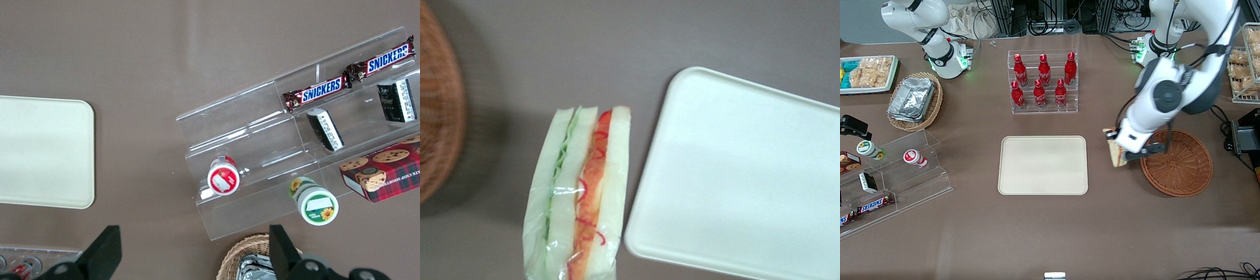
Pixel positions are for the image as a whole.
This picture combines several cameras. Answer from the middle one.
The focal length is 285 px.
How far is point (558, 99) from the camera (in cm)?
35.4
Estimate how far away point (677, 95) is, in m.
0.357
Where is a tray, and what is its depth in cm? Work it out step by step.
Position in the image: (745, 191)
Endpoints: (730, 274), (766, 87)
Apparent size = √((766 - 730)² + (274 - 87)²) = 190 px
True size ≈ 27.6 cm
Distance = focal length · true size / apparent size = 285 · 27.6 / 190 = 41.4 cm
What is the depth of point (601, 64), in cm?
34.6
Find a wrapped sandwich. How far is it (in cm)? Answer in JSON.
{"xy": [581, 221], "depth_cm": 13.4}
